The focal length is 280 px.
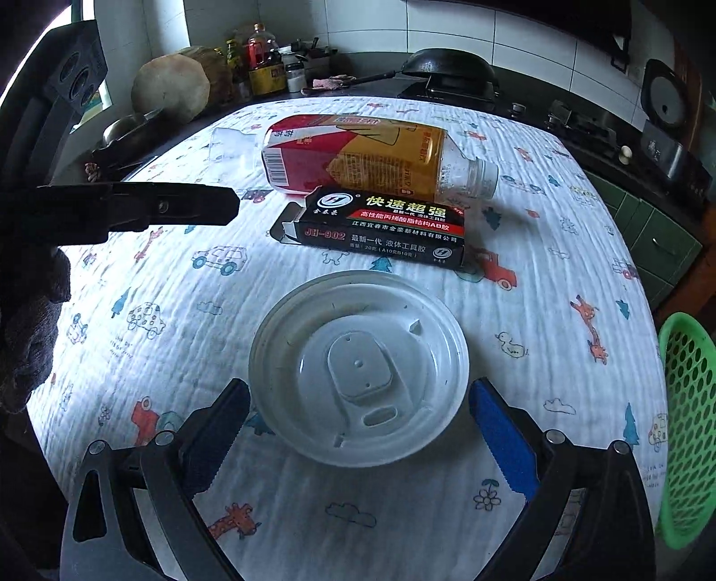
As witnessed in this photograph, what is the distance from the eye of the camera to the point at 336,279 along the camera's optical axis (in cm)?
13.9

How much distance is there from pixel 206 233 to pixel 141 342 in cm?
10.5

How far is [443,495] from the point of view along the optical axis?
9.0 cm

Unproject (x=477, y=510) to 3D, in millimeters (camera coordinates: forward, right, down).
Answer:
(83, 51, 87)

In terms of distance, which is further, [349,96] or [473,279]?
[349,96]

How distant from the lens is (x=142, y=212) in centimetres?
7.7

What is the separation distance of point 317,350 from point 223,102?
938 millimetres

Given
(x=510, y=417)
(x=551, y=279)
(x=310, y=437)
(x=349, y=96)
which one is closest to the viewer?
(x=510, y=417)

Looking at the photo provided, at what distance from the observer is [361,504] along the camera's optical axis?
0.09 meters

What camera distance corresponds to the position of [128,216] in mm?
73

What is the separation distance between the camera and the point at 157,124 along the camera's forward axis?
21.03 inches

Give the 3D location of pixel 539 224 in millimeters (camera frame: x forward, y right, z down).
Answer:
(189, 155, -68)

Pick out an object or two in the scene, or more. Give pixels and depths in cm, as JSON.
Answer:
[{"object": "black glue box", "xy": [381, 226], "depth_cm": 15.8}, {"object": "white plastic cup lid", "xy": [360, 367], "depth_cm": 12.1}, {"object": "patterned tablecloth", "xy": [551, 250], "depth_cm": 17.0}, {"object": "empty red-and-orange bottle", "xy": [363, 154], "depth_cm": 16.2}]

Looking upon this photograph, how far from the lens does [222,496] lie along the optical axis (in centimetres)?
9.0

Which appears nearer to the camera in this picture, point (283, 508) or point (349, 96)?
point (283, 508)

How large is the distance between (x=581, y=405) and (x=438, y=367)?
0.290 ft

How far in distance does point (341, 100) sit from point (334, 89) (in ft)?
0.86

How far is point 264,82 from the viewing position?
0.62 metres
